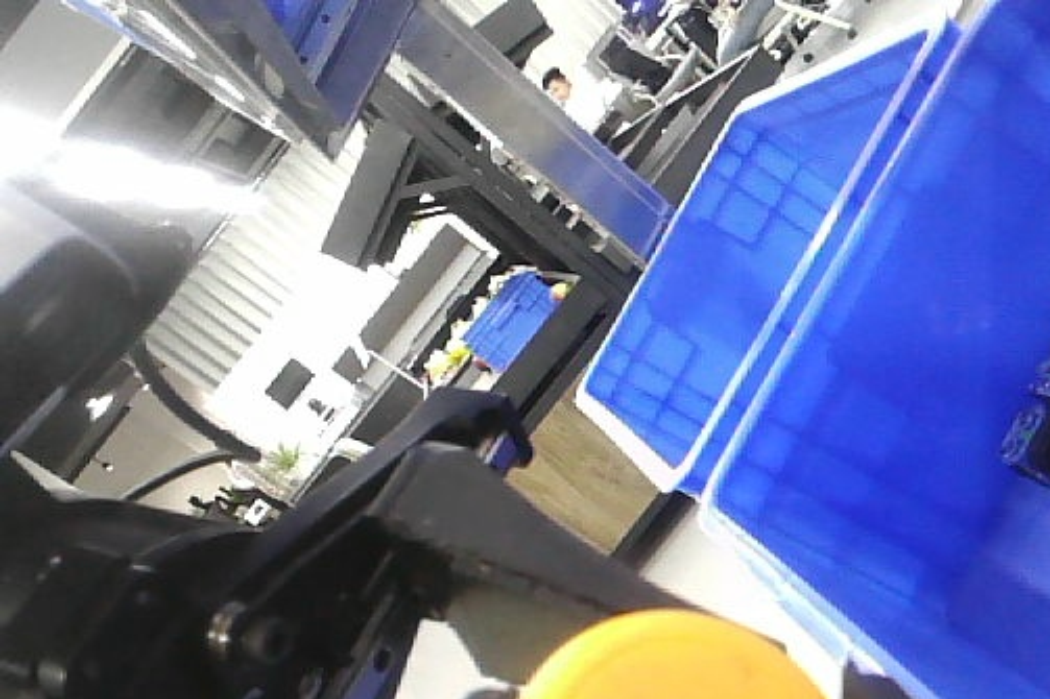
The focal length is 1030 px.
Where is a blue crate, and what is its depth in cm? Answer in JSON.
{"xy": [777, 197], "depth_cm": 98.1}
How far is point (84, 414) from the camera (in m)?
0.20
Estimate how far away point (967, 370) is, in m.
0.57
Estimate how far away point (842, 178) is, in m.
0.94
